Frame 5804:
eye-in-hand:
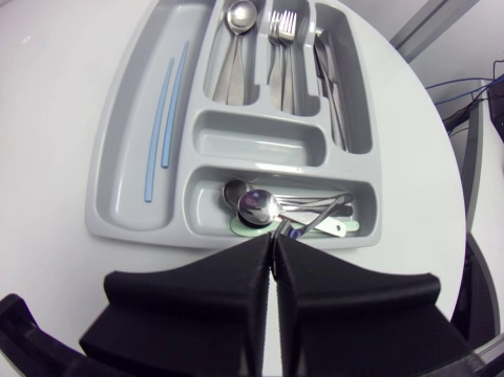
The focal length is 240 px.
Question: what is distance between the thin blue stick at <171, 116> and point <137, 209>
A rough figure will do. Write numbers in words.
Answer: ten centimetres

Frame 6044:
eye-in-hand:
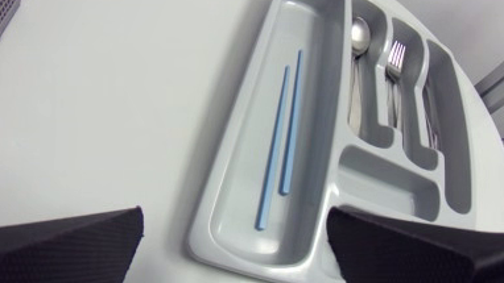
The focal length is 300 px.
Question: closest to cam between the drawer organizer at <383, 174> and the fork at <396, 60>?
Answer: the drawer organizer

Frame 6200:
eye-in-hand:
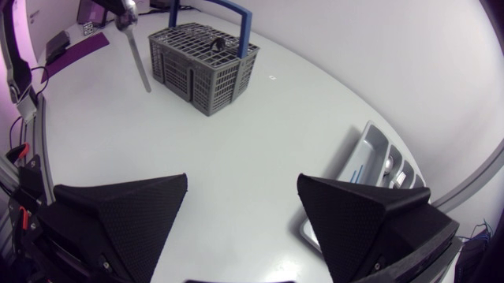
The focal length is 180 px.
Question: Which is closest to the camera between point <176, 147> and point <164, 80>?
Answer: point <176, 147>

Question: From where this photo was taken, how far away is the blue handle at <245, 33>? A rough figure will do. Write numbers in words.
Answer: twenty-six centimetres

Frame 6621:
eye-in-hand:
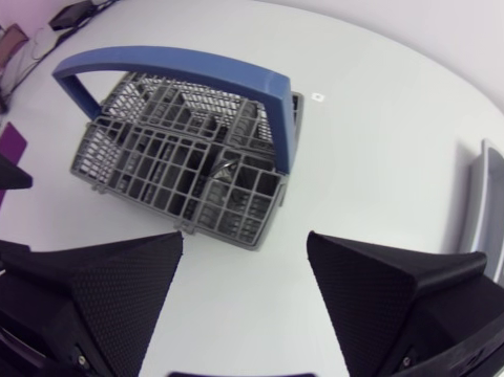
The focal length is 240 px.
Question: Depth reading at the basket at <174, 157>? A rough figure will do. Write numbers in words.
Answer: twenty centimetres

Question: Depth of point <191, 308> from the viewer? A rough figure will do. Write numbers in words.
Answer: twenty-seven centimetres

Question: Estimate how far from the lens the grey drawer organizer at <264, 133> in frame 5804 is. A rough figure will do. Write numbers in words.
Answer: twenty-four centimetres

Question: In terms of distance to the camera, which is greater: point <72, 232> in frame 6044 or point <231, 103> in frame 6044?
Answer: point <231, 103> in frame 6044

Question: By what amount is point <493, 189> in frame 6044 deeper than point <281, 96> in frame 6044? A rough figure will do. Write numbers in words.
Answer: six centimetres

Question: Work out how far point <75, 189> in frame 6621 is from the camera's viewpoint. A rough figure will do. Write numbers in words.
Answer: thirty-three centimetres

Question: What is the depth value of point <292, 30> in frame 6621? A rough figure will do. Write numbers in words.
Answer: forty-one centimetres

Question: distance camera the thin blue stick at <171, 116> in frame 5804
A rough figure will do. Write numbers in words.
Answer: twenty-three centimetres

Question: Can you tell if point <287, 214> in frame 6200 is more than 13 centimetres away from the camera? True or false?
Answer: true

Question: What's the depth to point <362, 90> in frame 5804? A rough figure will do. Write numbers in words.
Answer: twenty-five centimetres

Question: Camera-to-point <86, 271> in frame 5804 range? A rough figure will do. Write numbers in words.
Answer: eighteen centimetres

